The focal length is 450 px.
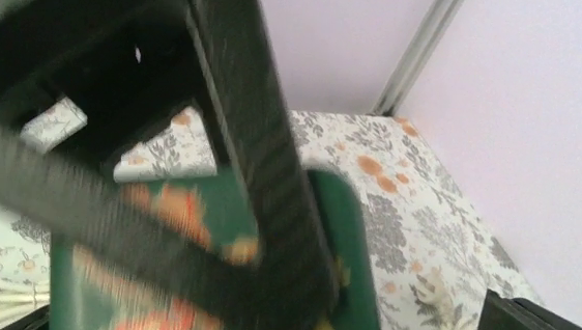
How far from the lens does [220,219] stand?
70 mm

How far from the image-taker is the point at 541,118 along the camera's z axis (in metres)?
0.588

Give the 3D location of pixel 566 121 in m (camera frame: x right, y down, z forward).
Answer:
(0.343, -0.053, 0.559)

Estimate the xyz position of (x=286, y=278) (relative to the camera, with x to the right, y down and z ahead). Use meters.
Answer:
(-0.001, 0.018, 0.070)

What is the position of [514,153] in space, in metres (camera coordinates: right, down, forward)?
(0.311, -0.017, 0.627)

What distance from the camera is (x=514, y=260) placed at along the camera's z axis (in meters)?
0.628

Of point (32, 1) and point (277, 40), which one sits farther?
point (277, 40)

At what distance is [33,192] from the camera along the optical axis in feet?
0.194

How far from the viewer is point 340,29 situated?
2.287ft

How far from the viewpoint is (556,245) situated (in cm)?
57.2

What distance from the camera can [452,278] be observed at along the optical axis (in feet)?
1.844

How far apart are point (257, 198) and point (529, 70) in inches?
25.15

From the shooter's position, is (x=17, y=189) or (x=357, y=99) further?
(x=357, y=99)

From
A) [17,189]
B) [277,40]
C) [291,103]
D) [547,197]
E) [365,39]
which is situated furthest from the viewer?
[291,103]

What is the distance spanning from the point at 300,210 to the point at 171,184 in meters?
0.021

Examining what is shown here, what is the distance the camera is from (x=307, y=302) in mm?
71

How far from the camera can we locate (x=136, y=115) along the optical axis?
136 mm

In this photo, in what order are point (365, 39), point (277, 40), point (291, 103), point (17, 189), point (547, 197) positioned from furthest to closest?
point (291, 103), point (365, 39), point (277, 40), point (547, 197), point (17, 189)

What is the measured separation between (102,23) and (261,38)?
0.027 metres

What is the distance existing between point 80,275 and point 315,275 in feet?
0.123

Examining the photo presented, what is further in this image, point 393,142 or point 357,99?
point 357,99
